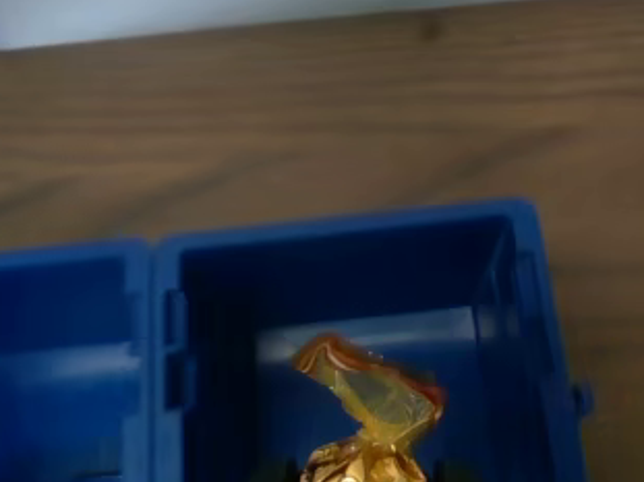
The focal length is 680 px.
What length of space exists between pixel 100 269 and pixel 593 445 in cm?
17.0

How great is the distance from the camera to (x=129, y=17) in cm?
29.5

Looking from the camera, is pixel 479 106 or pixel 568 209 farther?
pixel 479 106

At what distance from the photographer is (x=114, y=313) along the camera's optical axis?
0.220 meters

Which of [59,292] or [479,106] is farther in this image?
[479,106]

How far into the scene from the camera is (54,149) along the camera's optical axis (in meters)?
0.291

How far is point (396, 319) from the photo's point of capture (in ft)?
0.798

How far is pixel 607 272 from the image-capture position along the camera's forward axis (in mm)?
249

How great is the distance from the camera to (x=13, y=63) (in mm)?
308

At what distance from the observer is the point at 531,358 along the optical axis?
0.533ft

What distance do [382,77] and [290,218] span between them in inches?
2.92

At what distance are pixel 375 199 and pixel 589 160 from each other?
0.088 m

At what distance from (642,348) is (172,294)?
0.168 m

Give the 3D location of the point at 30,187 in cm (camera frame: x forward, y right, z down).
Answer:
(28.5, -11.7, -2.2)

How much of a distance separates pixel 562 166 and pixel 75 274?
0.185m

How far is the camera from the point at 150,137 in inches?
11.36

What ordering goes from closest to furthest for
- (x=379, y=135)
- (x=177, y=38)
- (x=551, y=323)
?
1. (x=551, y=323)
2. (x=379, y=135)
3. (x=177, y=38)

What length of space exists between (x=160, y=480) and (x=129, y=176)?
0.504ft

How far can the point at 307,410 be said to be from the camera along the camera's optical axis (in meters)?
0.236

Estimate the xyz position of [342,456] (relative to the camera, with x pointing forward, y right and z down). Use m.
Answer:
(0.087, 0.003, 0.028)

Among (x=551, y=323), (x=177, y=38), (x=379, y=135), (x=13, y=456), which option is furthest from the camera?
(x=177, y=38)

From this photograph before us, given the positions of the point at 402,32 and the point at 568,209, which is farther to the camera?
the point at 402,32

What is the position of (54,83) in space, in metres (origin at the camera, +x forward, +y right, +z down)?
(0.302, -0.114, -0.067)
